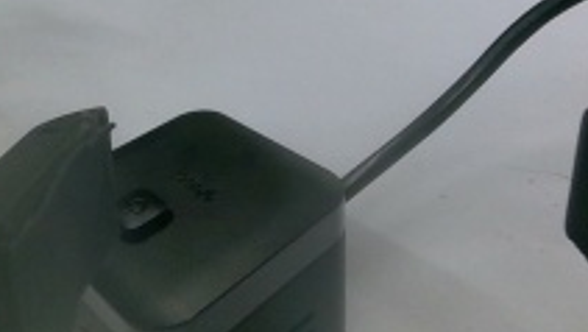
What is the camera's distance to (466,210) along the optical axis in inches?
8.58

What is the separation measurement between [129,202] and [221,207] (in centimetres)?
2.1

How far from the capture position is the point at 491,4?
1.158 ft

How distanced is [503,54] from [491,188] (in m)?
0.054

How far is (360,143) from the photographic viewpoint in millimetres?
253

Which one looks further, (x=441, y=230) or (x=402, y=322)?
(x=441, y=230)

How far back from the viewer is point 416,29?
33.3 centimetres

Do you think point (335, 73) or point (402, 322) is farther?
point (335, 73)

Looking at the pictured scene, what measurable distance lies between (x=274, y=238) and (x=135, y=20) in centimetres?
27.5

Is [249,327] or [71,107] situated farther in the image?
[71,107]

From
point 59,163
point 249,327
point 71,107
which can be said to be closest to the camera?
point 59,163

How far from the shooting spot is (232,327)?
128mm

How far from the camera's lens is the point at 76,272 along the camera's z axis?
0.084 m

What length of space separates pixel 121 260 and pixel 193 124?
0.050m

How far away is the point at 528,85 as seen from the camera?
0.281 m

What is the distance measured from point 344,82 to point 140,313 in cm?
19.5

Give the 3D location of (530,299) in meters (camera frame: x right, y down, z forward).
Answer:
(0.071, 0.040, 0.187)

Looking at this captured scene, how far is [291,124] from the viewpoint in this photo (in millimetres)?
267

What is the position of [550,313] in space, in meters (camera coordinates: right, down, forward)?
(0.075, 0.043, 0.183)

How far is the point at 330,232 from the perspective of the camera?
14.2 cm

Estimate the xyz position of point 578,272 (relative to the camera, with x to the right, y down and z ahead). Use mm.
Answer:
(89, 33, 194)

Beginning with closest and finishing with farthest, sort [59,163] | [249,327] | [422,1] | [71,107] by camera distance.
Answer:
1. [59,163]
2. [249,327]
3. [71,107]
4. [422,1]

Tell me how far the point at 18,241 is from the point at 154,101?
233 millimetres
